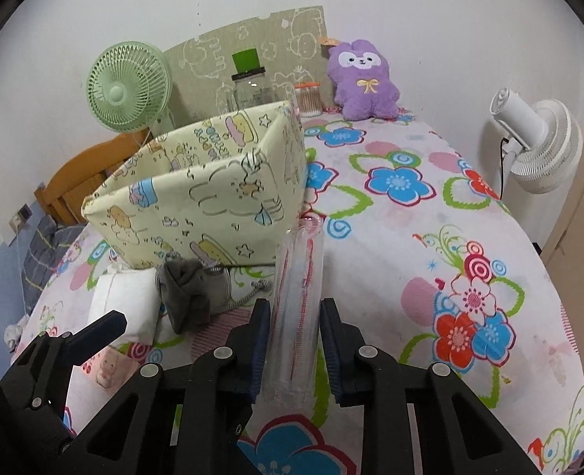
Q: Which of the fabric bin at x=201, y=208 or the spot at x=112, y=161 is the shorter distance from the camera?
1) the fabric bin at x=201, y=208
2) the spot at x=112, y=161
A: 1
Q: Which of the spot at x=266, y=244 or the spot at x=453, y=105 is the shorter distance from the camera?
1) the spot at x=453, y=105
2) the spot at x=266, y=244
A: 2
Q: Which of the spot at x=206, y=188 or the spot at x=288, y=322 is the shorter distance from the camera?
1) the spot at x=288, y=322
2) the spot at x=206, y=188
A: 1
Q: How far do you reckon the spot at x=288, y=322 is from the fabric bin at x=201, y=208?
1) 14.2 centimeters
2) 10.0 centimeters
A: 2
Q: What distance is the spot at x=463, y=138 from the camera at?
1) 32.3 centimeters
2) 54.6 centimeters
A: 2
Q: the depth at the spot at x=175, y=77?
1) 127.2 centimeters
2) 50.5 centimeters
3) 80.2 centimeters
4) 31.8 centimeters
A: 2
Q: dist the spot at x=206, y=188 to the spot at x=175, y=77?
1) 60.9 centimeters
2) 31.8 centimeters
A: 1
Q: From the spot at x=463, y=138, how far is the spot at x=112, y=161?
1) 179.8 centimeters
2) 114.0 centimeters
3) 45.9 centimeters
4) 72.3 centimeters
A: 2
